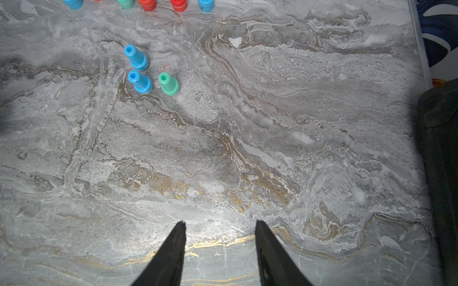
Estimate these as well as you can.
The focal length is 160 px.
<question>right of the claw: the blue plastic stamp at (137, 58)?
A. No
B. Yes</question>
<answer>A. No</answer>
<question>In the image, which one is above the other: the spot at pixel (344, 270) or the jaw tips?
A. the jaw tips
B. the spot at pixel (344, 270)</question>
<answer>A. the jaw tips</answer>
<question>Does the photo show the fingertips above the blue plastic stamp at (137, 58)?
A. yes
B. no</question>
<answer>B. no</answer>
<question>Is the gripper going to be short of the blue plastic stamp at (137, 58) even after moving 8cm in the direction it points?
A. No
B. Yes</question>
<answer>B. Yes</answer>
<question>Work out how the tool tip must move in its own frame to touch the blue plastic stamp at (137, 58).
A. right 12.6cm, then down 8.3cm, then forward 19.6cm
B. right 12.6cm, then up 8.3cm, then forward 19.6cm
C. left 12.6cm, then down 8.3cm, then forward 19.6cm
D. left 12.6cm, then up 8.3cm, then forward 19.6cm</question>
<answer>D. left 12.6cm, then up 8.3cm, then forward 19.6cm</answer>
